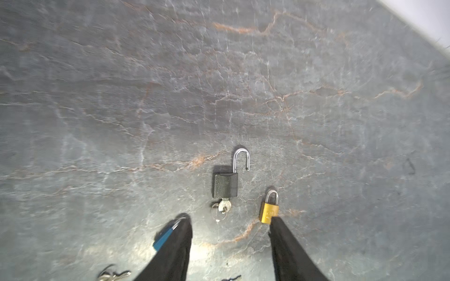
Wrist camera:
The arm's lateral step to align the jaws with the silver shackle located at column 239, row 150 is 1.8 cm to the right.
To be level with the dark padlock located at column 225, row 179, the gripper must still advance 9.1 cm.
The Euclidean distance from the gripper fingertips to the brass padlock located at column 269, row 210 is 14.1 cm.
Only counting the approach direction, the silver shackle located at column 239, row 150 is forward of the fingertip plane by 11.9 cm.
